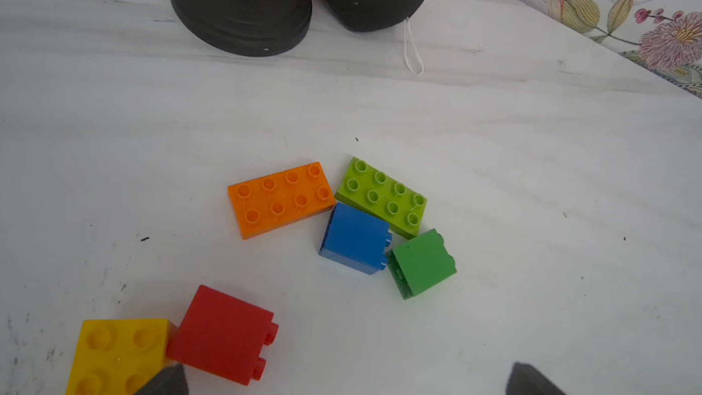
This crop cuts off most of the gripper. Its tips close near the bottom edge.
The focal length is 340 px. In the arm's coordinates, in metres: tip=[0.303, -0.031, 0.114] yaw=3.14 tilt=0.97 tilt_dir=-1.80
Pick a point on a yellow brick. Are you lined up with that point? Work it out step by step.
Yellow brick: pixel (115, 365)
Going straight down, the gripper lands at: (289, 381)
Gap right in the image ≈ -0.075 m
Gap up in the image ≈ 0.006 m
Image right, in the arm's axes = (cos(yaw), sin(yaw)) = (cos(3.14), sin(3.14)) = (-1.000, 0.002)
Image up, in the arm's axes = (-sin(yaw), cos(yaw)) = (-0.002, -1.000)
Move = gap right × image right + gap up × image up = -0.075 × (-1.000, 0.002) + 0.006 × (-0.002, -1.000) = (0.075, -0.006) m
New position = tip + move = (0.303, -0.031) + (0.075, -0.006) = (0.378, -0.037) m
Length of the move = √(0.075² + (-0.006)²) = 0.075 m
Lined up (within 0.02 m)? 0.075 ≥ 0.02, so no
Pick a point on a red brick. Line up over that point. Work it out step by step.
Red brick: pixel (221, 334)
Going straight down, the gripper lands at: (289, 381)
Gap right in the image ≈ -0.038 m
Gap up in the image ≈ 0.019 m
Image right, in the arm's axes = (cos(yaw), sin(yaw)) = (cos(3.14), sin(3.14)) = (-1.000, 0.002)
Image up, in the arm's axes = (-sin(yaw), cos(yaw)) = (-0.002, -1.000)
Move = gap right × image right + gap up × image up = -0.038 × (-1.000, 0.002) + 0.019 × (-0.002, -1.000) = (0.038, -0.019) m
New position = tip + move = (0.303, -0.031) + (0.038, -0.019) = (0.341, -0.050) m
Length of the move = √(0.038² + (-0.019)²) = 0.042 m
Lined up before moving (within 0.02 m)? 0.042 ≥ 0.02, so no
